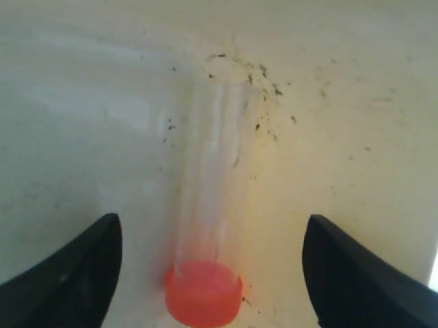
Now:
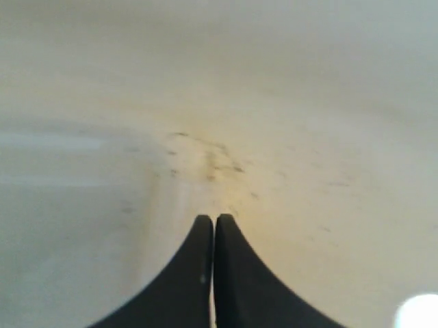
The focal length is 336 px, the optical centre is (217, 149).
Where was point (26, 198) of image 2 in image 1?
[78, 102]
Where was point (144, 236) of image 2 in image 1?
[183, 153]
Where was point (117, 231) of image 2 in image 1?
[158, 145]
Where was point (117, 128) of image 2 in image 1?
[160, 42]
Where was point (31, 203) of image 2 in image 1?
[82, 107]
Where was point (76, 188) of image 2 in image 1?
[122, 99]
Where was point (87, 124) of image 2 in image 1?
[133, 35]
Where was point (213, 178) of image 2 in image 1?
[251, 102]
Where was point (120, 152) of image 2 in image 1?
[163, 68]
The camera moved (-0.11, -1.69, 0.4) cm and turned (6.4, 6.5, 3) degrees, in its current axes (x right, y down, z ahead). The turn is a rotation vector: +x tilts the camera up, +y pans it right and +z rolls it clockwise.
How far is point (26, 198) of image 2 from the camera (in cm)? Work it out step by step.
Match in image 1: (78, 102)
Lens distortion: small
Without the rotation = (78, 102) rotated by (-6.4, -6.5, -3) degrees = (31, 147)
Parallax in y = 147 - 198 = -51 px
Pixels from centre = 147 - 149 = -2 px
Depth = (focal length × move down - pixels from centre × move ahead) / parallax = (336 × (-1.69) - (-2) × 0.4) / (-51) = (-567.84 - (-0.8)) / (-51) = -567.04 / (-51) = 11.1 cm
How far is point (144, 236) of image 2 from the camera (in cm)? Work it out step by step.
Match in image 1: (183, 153)
Lens distortion: small
Without the rotation = (183, 153) rotated by (-6.4, -6.5, -3) degrees = (145, 194)
Parallax in y = 194 - 236 = -42 px
Pixels from centre = 194 - 149 = 45 px
Depth = (focal length × move down - pixels from centre × move ahead) / parallax = (336 × (-1.69) - 45 × 0.4) / (-42) = (-567.84 - 18) / (-42) = -585.84 / (-42) = 13.9 cm
